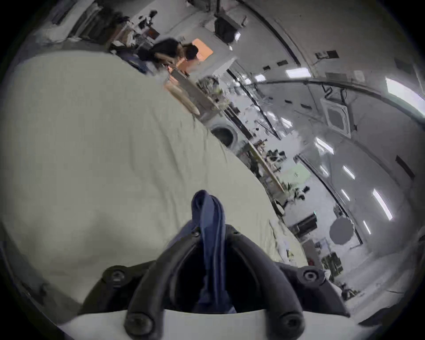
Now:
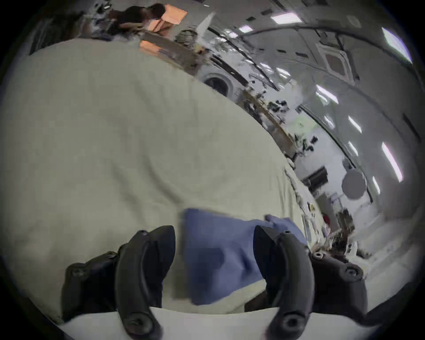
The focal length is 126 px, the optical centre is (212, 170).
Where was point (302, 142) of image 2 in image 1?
[295, 191]
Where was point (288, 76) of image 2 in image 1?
[291, 126]
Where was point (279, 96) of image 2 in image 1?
[279, 146]
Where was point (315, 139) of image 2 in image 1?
[307, 188]
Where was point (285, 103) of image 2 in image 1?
[283, 154]
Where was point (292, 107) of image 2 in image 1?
[290, 155]
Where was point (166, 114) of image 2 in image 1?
[187, 179]
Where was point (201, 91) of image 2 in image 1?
[211, 149]
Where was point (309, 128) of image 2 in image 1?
[303, 178]
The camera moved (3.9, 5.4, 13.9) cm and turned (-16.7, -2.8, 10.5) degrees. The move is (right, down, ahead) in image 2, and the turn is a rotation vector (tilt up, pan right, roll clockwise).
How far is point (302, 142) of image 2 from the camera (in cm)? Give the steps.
Same point in image 1: (295, 191)
Lens distortion: too large to triangulate
Depth by eye ≈ 347.4 cm
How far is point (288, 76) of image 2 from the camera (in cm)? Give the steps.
Same point in image 1: (291, 126)
Lens distortion: too large to triangulate
Depth by eye ≈ 518.5 cm
